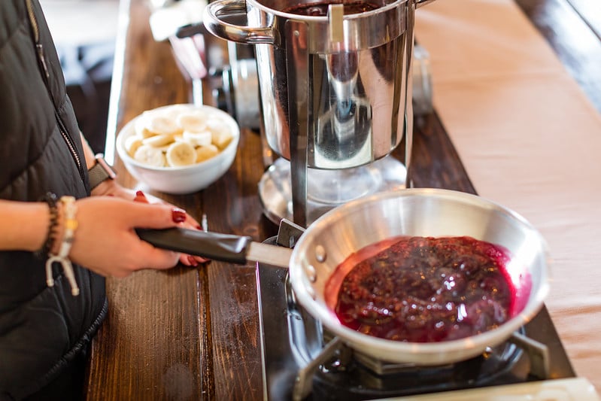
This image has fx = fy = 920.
[INFO] width across the white ceramic bowl near <186, 172> (cm): 13.7
[INFO] the stainless steel saucepan major axis length (cm): 39.0
[INFO] the beaded bracelet near <65, 245> end-to-end length (cm): 8.7
[INFO] the bowl of banana slices near <179, 147> measured width (cm): 15.3
[INFO] which nearer the stainless steel saucepan vs the white ceramic bowl near <186, 172>: stainless steel saucepan
[INFO] lens-to-beaded bracelet near <65, 245> distance (cm): 83.4
